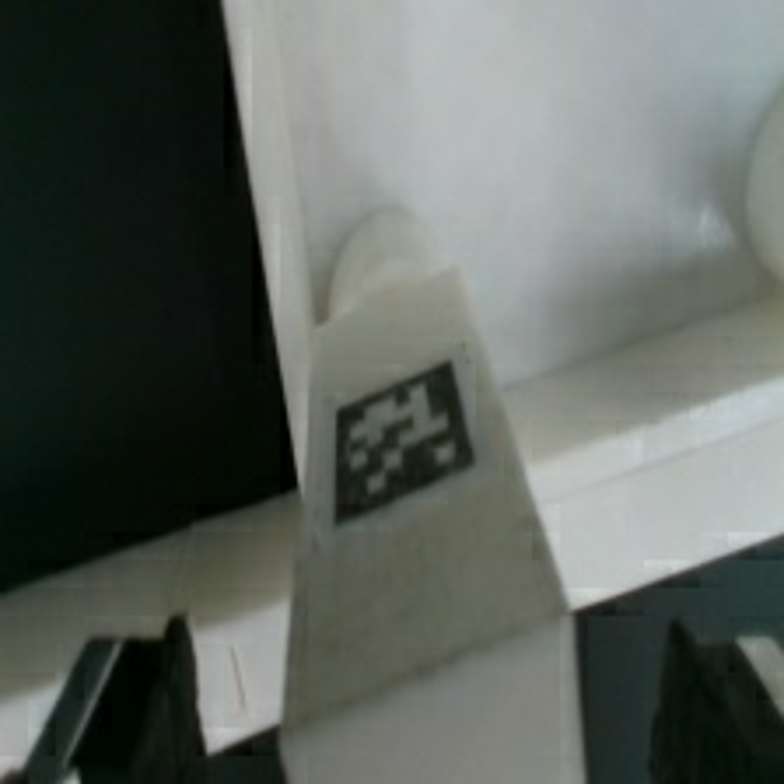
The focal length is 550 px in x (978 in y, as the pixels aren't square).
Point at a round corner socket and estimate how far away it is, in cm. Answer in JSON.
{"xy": [390, 250], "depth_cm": 12.7}
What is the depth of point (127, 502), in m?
0.159
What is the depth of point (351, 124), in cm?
13.9
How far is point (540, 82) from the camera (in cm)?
14.1
